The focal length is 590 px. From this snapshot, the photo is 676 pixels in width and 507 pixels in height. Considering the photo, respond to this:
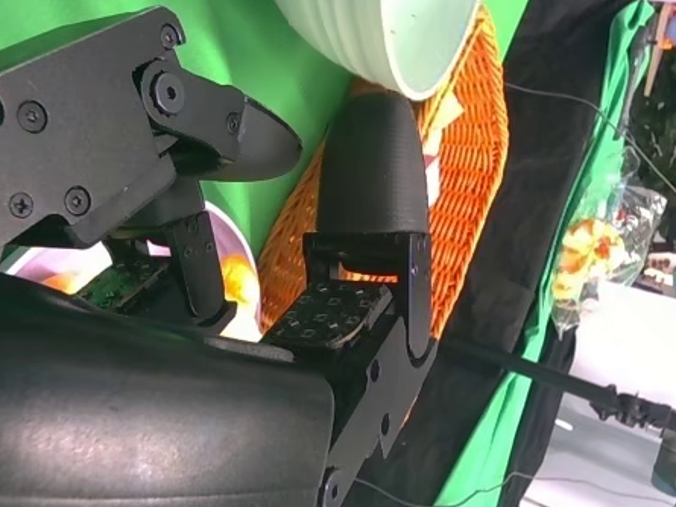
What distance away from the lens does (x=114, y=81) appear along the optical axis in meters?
0.103

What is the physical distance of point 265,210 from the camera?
0.370 m

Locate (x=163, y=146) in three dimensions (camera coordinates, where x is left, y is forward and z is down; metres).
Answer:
(0.034, 0.116, -0.021)

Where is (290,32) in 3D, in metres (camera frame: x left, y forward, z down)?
(0.028, 0.349, -0.132)

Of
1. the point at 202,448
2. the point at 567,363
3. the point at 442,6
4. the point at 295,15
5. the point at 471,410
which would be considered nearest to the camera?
the point at 202,448

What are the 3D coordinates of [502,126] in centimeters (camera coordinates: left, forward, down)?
(-13.9, 49.8, -10.8)

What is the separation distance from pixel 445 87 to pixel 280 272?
0.493 feet

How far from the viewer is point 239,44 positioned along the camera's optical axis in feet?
1.029

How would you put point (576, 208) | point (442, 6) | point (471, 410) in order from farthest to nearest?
point (576, 208)
point (471, 410)
point (442, 6)

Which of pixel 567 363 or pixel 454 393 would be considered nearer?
pixel 454 393

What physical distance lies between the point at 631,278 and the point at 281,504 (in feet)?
3.360

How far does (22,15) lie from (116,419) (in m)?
0.196

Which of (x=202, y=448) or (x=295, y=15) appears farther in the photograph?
(x=295, y=15)

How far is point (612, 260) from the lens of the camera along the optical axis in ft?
3.121

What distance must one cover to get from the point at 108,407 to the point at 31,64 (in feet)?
0.176

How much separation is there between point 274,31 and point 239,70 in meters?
0.037

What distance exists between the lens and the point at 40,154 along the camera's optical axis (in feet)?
0.298

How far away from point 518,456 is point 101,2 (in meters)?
1.067

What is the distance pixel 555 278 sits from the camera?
0.958 m

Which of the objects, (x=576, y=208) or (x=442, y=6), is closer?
(x=442, y=6)

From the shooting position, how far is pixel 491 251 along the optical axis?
3.034ft

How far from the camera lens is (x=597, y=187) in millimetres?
993

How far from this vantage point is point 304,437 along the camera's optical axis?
9.7cm
